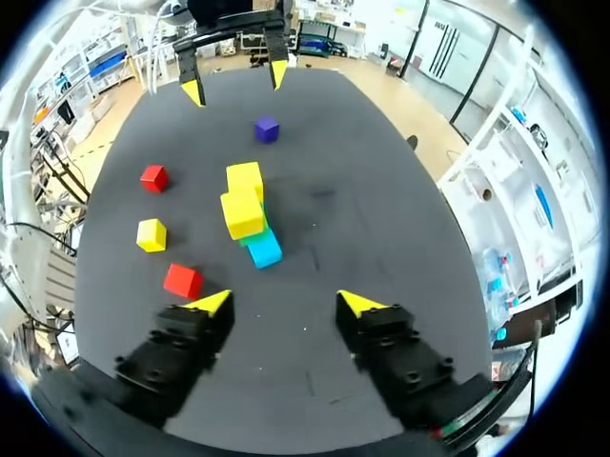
- Which is farther from the spot the photo was taken from, the spot at pixel (x=333, y=243) or the spot at pixel (x=169, y=302)?
= spot at pixel (x=333, y=243)
- What is the Euclidean distance between the spot at pixel (x=454, y=289) and the spot at pixel (x=162, y=228) in millimetres?
= 434
- How much distance lies between the spot at pixel (x=225, y=224) and the spot at pixel (x=442, y=123), point to point in millimetres?
= 3558
- Quick one: how much further out is the spot at pixel (x=442, y=123) than the spot at pixel (x=225, y=224) in millimetres?
= 2003
- If I'm looking through this camera, how far away is the spot at pixel (x=454, y=289) in millimetres?
= 230
